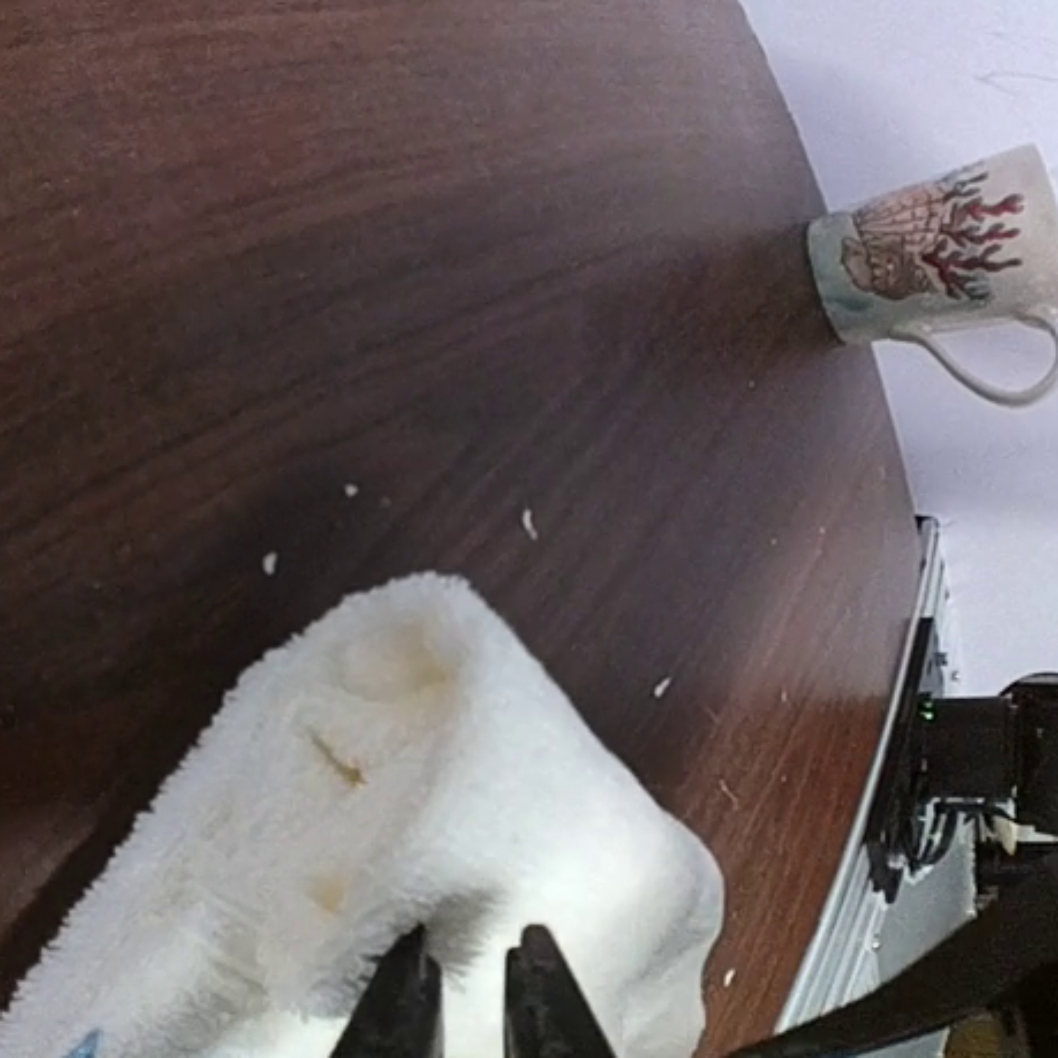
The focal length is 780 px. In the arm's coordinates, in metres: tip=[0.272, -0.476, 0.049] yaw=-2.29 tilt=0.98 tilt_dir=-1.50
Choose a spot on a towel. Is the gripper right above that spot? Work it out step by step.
Towel: at (213, 976)
Spot straight below the gripper: (475, 957)
Gap right in the image: about -0.027 m
Gap up in the image: about -0.004 m
Image right, in the arm's axes = (cos(yaw), sin(yaw)) = (cos(-2.29), sin(-2.29)) = (-0.659, -0.752)
Image up, in the arm's axes = (-sin(yaw), cos(yaw)) = (0.752, -0.659)
Move = gap right * image right + gap up * image up = -0.027 * (-0.659, -0.752) + (-0.004) * (0.752, -0.659) = (0.015, 0.023) m
Goal = tip + move = (0.272, -0.476) + (0.015, 0.023) = (0.287, -0.453) m
Length of the move = sqrt(0.015^2 + 0.023^2) = 0.027 m
Lined up (within 0.02 m)? 0.027 >= 0.02, so no
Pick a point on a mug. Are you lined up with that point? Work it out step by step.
Mug: at (966, 250)
Spot straight below the gripper: (475, 957)
Gap right in the image: about 0.284 m
Gap up in the image: about 0.242 m
Image right, in the arm's axes = (cos(yaw), sin(yaw)) = (cos(-2.29), sin(-2.29)) = (-0.659, -0.752)
Image up, in the arm's axes = (-sin(yaw), cos(yaw)) = (0.752, -0.659)
Move = gap right * image right + gap up * image up = 0.284 * (-0.659, -0.752) + 0.242 * (0.752, -0.659) = (-0.005, -0.373) m
Goal = tip + move = (0.272, -0.476) + (-0.005, -0.373) = (0.267, -0.849) m
Length of the move = sqrt((-0.005)^2 + (-0.373)^2) = 0.373 m
Lined up (within 0.02 m)? 0.373 >= 0.02, so no
